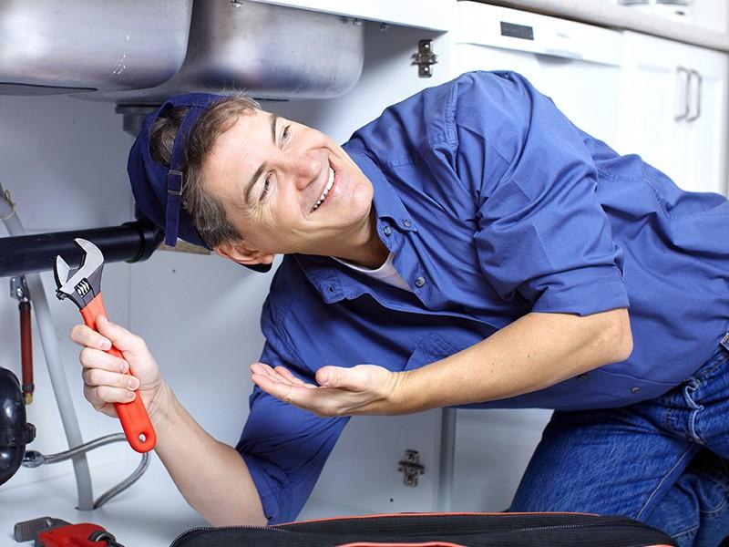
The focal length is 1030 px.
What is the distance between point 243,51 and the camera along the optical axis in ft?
3.56

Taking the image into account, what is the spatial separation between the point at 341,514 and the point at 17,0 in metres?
0.85

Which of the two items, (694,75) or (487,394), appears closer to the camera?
(487,394)

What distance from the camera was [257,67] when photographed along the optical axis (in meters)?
1.10

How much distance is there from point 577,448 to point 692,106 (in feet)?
2.81

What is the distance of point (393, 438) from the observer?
1.39 metres

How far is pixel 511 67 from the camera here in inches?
54.0

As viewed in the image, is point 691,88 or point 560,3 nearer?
point 560,3

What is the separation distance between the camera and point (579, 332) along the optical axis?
995mm

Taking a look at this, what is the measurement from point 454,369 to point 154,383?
11.5 inches

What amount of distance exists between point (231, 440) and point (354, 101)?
1.82 ft

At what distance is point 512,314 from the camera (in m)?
1.12

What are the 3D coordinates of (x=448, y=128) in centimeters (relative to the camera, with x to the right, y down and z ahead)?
(9, -15, 106)

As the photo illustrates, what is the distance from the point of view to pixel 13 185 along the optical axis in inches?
55.8

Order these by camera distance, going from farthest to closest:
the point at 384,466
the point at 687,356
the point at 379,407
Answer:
1. the point at 384,466
2. the point at 687,356
3. the point at 379,407

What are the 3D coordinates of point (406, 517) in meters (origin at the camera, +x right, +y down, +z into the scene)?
(0.04, 0.22, 0.92)

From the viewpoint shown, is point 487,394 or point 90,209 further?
point 90,209

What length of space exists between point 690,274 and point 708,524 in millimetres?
358

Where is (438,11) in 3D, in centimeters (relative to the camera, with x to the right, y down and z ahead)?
(9, -32, 125)

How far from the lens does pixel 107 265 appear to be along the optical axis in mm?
1584

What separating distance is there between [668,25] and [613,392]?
836mm

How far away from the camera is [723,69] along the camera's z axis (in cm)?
202

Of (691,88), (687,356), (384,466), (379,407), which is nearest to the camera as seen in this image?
(379,407)
